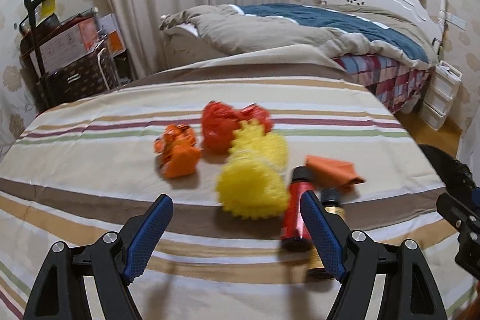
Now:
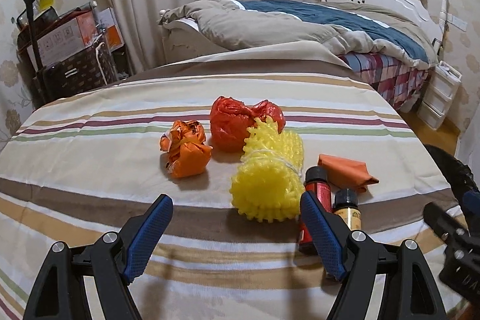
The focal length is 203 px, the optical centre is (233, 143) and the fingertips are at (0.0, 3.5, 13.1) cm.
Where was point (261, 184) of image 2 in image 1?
[243, 183]
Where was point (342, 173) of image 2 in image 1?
[327, 172]
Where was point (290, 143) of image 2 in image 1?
[274, 144]
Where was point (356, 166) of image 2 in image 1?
[343, 166]
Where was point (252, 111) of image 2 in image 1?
[241, 114]
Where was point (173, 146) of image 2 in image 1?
[166, 148]
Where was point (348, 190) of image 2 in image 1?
[333, 189]
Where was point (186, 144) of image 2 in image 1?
[176, 147]
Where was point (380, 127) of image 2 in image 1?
[371, 127]
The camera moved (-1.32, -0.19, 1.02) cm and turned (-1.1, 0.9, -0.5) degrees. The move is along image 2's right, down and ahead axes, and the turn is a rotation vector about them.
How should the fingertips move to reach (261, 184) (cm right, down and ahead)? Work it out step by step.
Match in image 1: (243, 183)
Lens distortion: small
With the camera's turn undone = (243, 183) rotated by (1.1, -0.9, 0.5) degrees = (239, 179)
Parallax in x = 239 − 261 = -22 px
Pixels from centre = 239 − 233 = 6 px
Depth = (focal length × move right − pixels from centre × move ahead) / parallax = (203 × (-1.32) − 6 × 1.02) / (-22) = (-267.96 − 6.12) / (-22) = -274.08 / (-22) = 12.5 cm
Right of the camera = (x − centre x) × depth / focal length = (261 − 233) × 12.5 / 203 = 1.7 cm
Down from the camera = (y − centre y) × depth / focal length = (184 − 143) × 12.5 / 203 = 2.5 cm
From the fingertips = (right, down, depth) − fingertips = (1.7, 2.5, 12.5) − (0.0, 3.5, 13.1) = (1.7, -1.0, -0.6) cm
Between the fingers? maybe
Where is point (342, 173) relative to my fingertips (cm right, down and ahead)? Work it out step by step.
Match in image 1: (327, 172)
Lens distortion: too large to triangulate
Depth by eye ≈ 15.3 cm
Right of the camera ≈ 9.1 cm
Down from the camera ≈ 2.5 cm
From the fingertips = (right, down, depth) − fingertips = (9.1, 2.5, 15.3) − (0.0, 3.5, 13.1) = (9.1, -1.0, 2.2) cm
Between the fingers? no
